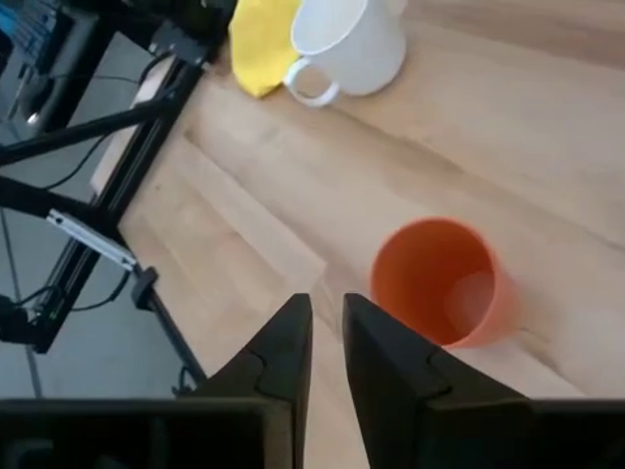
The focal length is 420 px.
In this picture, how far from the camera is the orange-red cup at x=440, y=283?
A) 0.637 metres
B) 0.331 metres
B
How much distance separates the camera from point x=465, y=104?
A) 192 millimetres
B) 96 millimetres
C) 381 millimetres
C
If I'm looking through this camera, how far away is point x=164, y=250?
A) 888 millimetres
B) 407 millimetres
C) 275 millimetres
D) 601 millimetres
D
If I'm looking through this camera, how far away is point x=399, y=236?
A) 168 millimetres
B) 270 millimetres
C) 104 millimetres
B
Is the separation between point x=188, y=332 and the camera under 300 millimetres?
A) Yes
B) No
B
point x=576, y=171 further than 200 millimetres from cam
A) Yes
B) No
A
